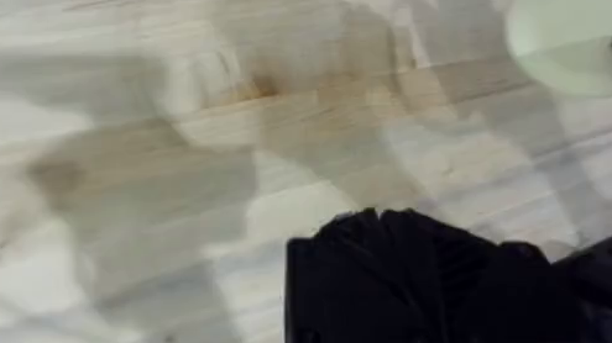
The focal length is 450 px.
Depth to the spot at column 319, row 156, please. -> 44.9 cm
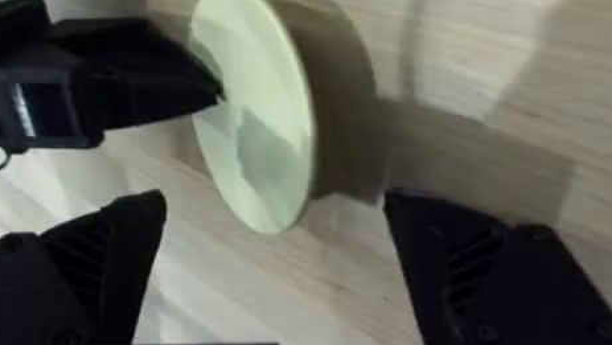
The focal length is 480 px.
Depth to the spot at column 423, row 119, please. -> 20.0 cm
